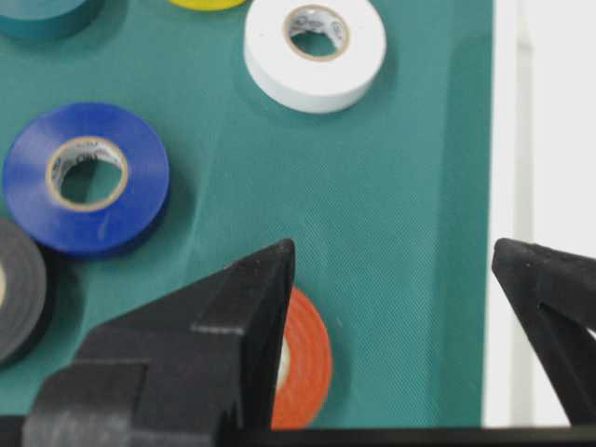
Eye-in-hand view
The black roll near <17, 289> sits 0.26m from the camera.
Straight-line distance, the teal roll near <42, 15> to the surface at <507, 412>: 0.29m.
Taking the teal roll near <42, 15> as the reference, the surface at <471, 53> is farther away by 0.05m.
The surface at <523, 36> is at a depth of 0.36m.
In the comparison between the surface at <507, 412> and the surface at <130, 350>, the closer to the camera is the surface at <130, 350>.
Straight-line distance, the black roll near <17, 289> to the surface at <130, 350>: 0.20m.
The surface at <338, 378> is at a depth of 0.28m.
